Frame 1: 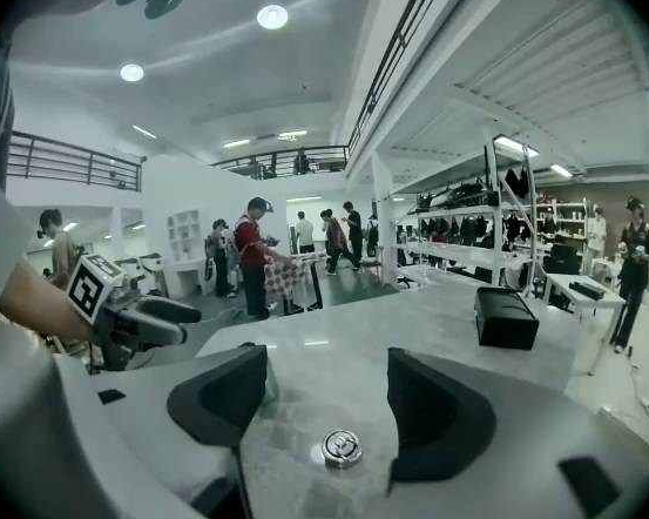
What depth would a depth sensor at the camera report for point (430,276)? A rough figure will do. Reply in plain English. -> Point (430,276) appears at a camera distance of 2.2 m.
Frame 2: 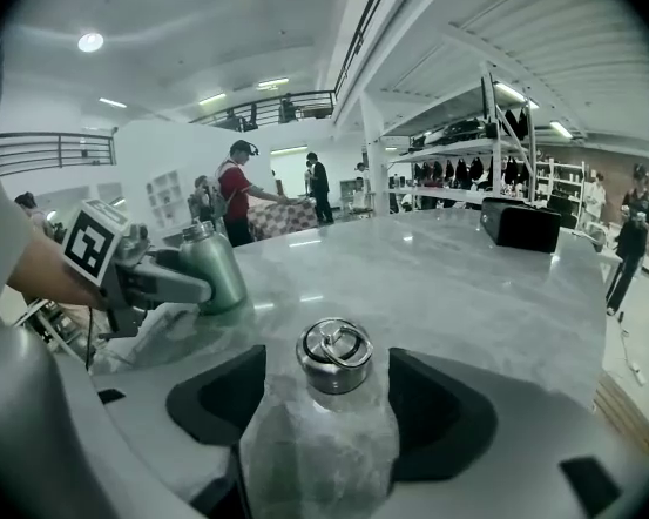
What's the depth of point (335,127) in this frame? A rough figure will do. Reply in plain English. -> From the lens, point (335,127) is about 4.3 m away.
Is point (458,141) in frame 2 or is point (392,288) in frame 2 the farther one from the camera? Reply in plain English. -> Between point (458,141) in frame 2 and point (392,288) in frame 2, the more distant from the lens is point (458,141) in frame 2.
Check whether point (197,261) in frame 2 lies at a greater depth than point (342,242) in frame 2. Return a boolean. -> false
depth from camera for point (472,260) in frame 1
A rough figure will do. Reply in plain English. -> The distance between the lens and point (472,260) in frame 1 is 1.2 m.
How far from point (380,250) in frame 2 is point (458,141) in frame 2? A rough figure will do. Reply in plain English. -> From point (458,141) in frame 2 to point (380,250) in frame 2 it is 1.6 m.
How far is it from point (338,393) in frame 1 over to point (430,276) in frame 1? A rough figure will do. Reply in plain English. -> Taking depth into account, point (338,393) in frame 1 and point (430,276) in frame 1 are 2.4 m apart.
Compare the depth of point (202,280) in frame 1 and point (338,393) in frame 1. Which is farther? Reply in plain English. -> From the camera's viewpoint, the farther of point (202,280) in frame 1 and point (338,393) in frame 1 is point (202,280) in frame 1.
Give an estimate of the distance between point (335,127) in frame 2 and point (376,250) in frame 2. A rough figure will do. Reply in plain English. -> Going straight from point (335,127) in frame 2 to point (376,250) in frame 2 covers 5.4 m.
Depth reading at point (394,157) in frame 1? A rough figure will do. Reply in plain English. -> The distance between the lens and point (394,157) in frame 1 is 3.2 m.
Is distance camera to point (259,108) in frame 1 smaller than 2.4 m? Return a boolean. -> false
